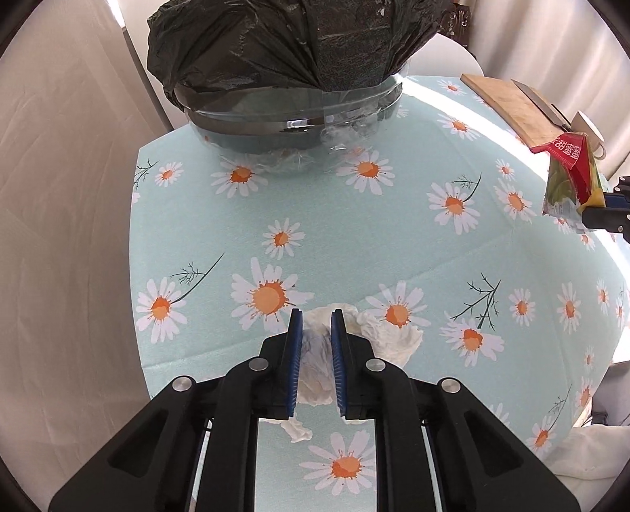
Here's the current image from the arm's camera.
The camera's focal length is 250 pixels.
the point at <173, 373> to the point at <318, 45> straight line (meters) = 0.263
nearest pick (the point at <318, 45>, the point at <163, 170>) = point at <318, 45>
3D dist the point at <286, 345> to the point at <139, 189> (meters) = 0.289
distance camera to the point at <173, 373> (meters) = 0.172
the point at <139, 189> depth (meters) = 0.251
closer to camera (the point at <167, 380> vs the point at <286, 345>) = point at <286, 345>
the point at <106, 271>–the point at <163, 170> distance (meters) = 0.312
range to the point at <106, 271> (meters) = 0.387
